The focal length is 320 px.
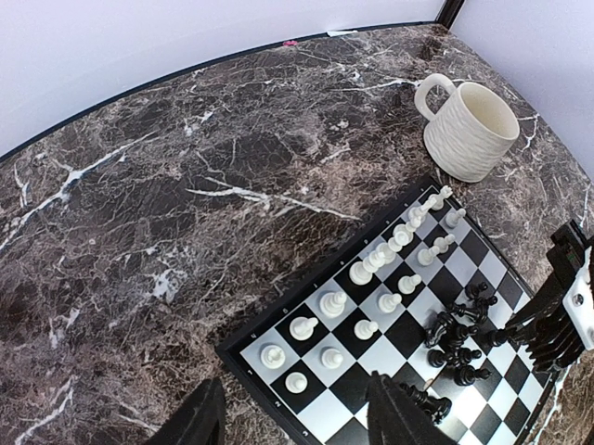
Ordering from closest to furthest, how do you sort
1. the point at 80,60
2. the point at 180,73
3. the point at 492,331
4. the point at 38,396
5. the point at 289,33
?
the point at 38,396, the point at 492,331, the point at 80,60, the point at 180,73, the point at 289,33

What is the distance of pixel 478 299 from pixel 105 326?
33.9 centimetres

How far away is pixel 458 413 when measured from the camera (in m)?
0.217

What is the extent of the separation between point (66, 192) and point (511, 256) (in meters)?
0.505

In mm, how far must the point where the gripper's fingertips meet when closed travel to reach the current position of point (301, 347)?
145

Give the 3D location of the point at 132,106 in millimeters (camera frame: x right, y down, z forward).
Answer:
(-188, -141, 333)

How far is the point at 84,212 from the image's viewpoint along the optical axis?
269 mm

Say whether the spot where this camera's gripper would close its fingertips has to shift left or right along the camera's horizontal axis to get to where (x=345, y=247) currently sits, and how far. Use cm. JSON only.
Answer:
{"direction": "right", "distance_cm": 4.7}

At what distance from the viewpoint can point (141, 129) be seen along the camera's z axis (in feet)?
1.049

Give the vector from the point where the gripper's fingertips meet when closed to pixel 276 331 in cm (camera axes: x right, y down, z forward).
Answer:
(-1.2, 2.8, 14.2)

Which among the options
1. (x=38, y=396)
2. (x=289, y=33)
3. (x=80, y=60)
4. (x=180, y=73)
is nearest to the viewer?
(x=38, y=396)

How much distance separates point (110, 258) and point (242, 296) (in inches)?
4.92

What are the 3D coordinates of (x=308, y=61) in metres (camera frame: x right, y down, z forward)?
(0.028, -0.228, 0.408)

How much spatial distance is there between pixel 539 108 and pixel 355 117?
1.560ft

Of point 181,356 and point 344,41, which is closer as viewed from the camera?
point 181,356

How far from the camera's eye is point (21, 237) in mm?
246

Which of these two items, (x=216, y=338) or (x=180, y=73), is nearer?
(x=216, y=338)

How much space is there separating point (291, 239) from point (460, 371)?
19.6 centimetres

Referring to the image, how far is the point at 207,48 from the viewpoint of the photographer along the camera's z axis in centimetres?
38.8

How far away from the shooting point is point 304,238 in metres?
0.290

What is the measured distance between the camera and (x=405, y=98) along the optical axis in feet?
1.326

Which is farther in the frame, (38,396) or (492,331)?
(492,331)

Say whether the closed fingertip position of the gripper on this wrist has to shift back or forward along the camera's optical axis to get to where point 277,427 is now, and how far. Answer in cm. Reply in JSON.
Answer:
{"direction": "forward", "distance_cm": 12.3}

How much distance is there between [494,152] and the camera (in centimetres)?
29.7

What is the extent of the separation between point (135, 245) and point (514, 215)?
441mm

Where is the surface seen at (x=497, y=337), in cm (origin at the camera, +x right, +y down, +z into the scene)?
(19.9, 10.9, 24.7)

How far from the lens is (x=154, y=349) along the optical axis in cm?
22.9
